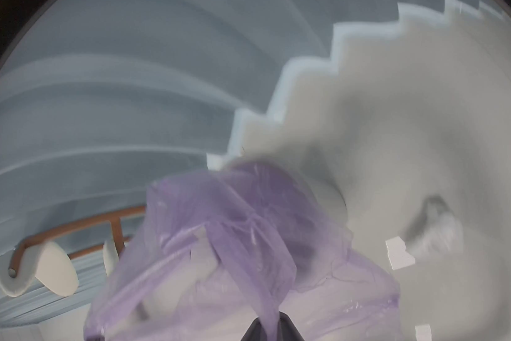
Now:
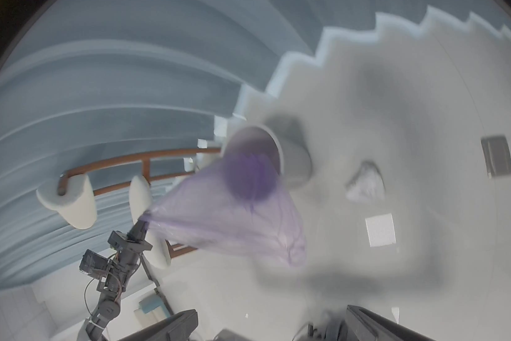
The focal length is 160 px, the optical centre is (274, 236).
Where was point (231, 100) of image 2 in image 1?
[222, 132]
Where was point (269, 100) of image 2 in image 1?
[272, 127]
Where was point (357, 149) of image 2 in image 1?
[414, 181]
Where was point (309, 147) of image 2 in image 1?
[341, 184]
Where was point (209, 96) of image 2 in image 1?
[192, 129]
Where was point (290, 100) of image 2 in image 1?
[302, 121]
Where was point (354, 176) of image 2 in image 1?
[413, 222]
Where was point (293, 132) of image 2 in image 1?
[314, 165]
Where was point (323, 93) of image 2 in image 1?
[350, 105]
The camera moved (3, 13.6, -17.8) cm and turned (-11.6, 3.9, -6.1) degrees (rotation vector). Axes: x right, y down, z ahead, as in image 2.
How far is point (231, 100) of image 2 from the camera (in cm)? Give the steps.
Same point in image 1: (222, 132)
Lens distortion: too large to triangulate
Depth by eye ≈ 53.0 cm
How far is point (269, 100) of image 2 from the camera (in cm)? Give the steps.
Same point in image 1: (272, 127)
Lens distortion: too large to triangulate
Depth by eye ≈ 52.1 cm
